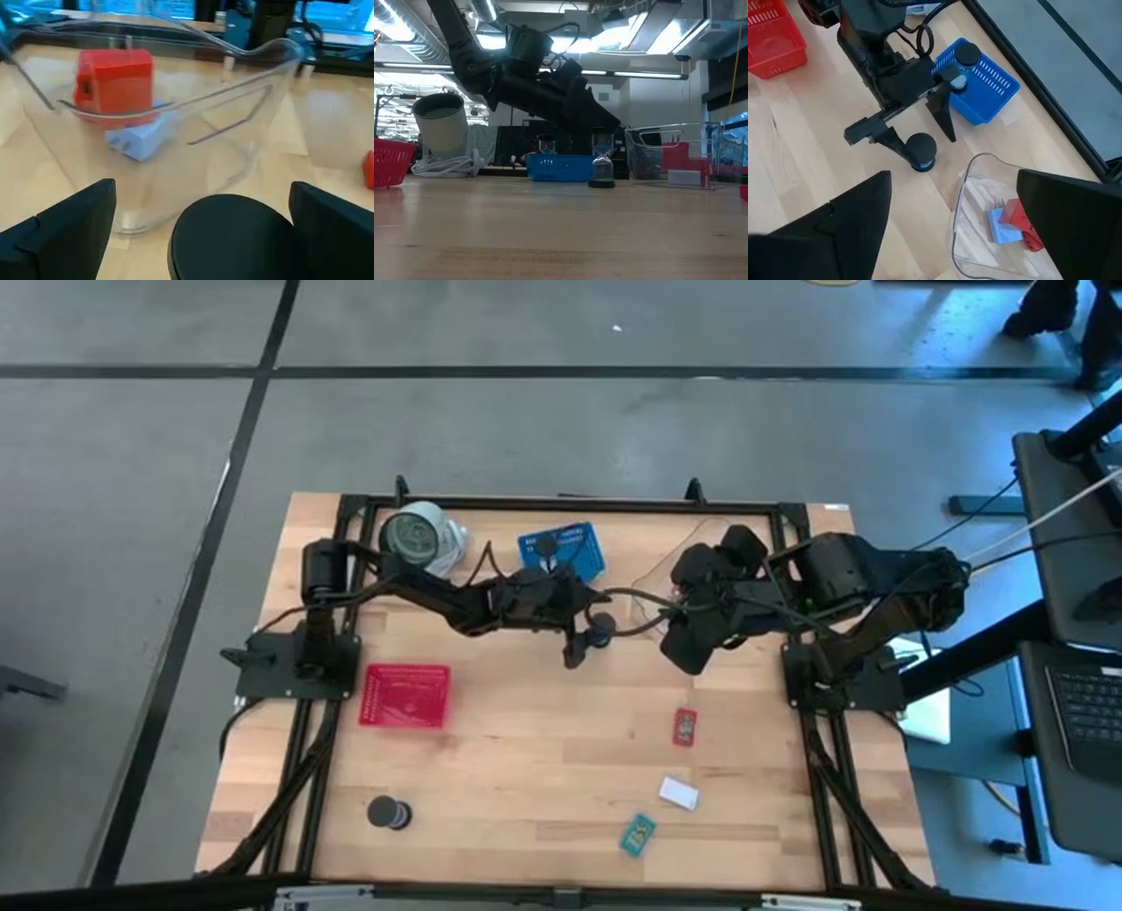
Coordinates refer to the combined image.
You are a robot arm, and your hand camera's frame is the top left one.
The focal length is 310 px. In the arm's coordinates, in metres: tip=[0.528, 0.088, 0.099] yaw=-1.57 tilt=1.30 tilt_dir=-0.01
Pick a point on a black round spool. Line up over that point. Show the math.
Black round spool: at (232, 245)
Where the gripper would land: (200, 195)
Error right in the picture ~ 0.009 m
Error up in the picture ~ -0.019 m
Picture right, in the arm's axes = (cos(yaw), sin(yaw)) = (cos(-1.57), sin(-1.57)) = (0.001, -1.000)
Picture up, in the arm's axes = (-sin(yaw), cos(yaw)) = (1.000, 0.001)
Move = error right * picture right + error up * picture up = 0.009 * (0.001, -1.000) + (-0.019) * (1.000, 0.001) = (-0.019, -0.009) m
New position = tip + move = (0.528, 0.088) + (-0.019, -0.009) = (0.509, 0.079) m
Length of the move = sqrt((-0.019)**2 + (-0.009)**2) = 0.021 m
Already lined up (within 0.02 m)? 0.021 >= 0.02, so no
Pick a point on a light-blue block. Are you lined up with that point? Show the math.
Light-blue block: at (137, 139)
Where the gripper would land: (200, 195)
Error right in the picture ~ -0.037 m
Error up in the picture ~ 0.134 m
Picture right, in the arm's axes = (cos(yaw), sin(yaw)) = (cos(-1.57), sin(-1.57)) = (0.001, -1.000)
Picture up, in the arm's axes = (-sin(yaw), cos(yaw)) = (1.000, 0.001)
Move = error right * picture right + error up * picture up = -0.037 * (0.001, -1.000) + 0.134 * (1.000, 0.001) = (0.134, 0.037) m
New position = tip + move = (0.528, 0.088) + (0.134, 0.037) = (0.662, 0.125) m
Length of the move = sqrt(0.134**2 + 0.037**2) = 0.139 m
Lined up (within 0.02 m)? 0.139 >= 0.02, so no
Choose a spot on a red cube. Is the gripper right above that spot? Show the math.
Red cube: at (115, 82)
Where the gripper would land: (200, 195)
Error right in the picture ~ -0.053 m
Error up in the picture ~ 0.136 m
Picture right, in the arm's axes = (cos(yaw), sin(yaw)) = (cos(-1.57), sin(-1.57)) = (0.001, -1.000)
Picture up, in the arm's axes = (-sin(yaw), cos(yaw)) = (1.000, 0.001)
Move = error right * picture right + error up * picture up = -0.053 * (0.001, -1.000) + 0.136 * (1.000, 0.001) = (0.136, 0.053) m
New position = tip + move = (0.528, 0.088) + (0.136, 0.053) = (0.664, 0.141) m
Length of the move = sqrt(0.136**2 + 0.053**2) = 0.146 m
Lined up (within 0.02 m)? 0.146 >= 0.02, so no
